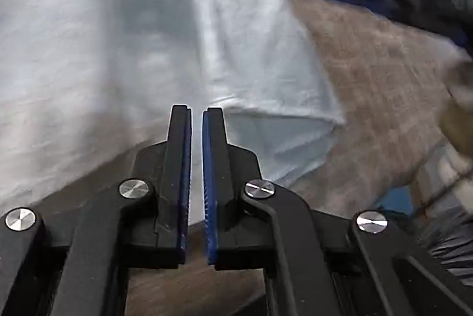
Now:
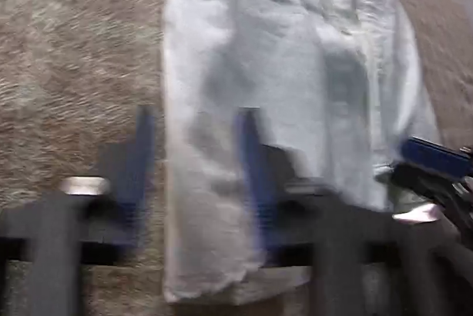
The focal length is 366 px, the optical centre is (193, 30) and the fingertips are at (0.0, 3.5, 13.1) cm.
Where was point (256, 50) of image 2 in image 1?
out of view
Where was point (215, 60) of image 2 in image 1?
out of view
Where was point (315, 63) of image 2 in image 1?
out of view
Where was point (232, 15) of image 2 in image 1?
out of view
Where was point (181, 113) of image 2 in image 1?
out of view
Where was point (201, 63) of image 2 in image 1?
out of view
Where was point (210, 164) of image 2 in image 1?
out of view
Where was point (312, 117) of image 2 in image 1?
[81, 50]
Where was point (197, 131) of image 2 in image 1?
out of view
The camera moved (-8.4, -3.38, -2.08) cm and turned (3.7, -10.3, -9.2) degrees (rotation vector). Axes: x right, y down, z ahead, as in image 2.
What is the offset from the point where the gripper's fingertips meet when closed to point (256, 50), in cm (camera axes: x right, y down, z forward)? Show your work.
Match in image 1: out of view, so can't triangulate
Estimated depth ≈ 18.3 cm
Right of the camera = (x - centre x) * depth / focal length = (256 - 193) * 18.3 / 366 = 3.2 cm
Down from the camera = (y - centre y) * depth / focal length = (50 - 30) * 18.3 / 366 = 1.0 cm
From the fingertips = (right, down, depth) - fingertips = (3.2, 1.0, 18.3) - (0.0, 3.5, 13.1) = (3.2, -2.5, 5.2) cm
Between the fingers? no
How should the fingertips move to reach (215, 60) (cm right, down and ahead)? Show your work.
Match in image 1: out of view, so can't triangulate
Estimated depth ≈ 16.4 cm
Right of the camera = (x - centre x) * depth / focal length = (215 - 193) * 16.4 / 366 = 1.0 cm
Down from the camera = (y - centre y) * depth / focal length = (60 - 30) * 16.4 / 366 = 1.3 cm
From the fingertips = (right, down, depth) - fingertips = (1.0, 1.3, 16.4) - (0.0, 3.5, 13.1) = (1.0, -2.2, 3.3) cm
Between the fingers? no
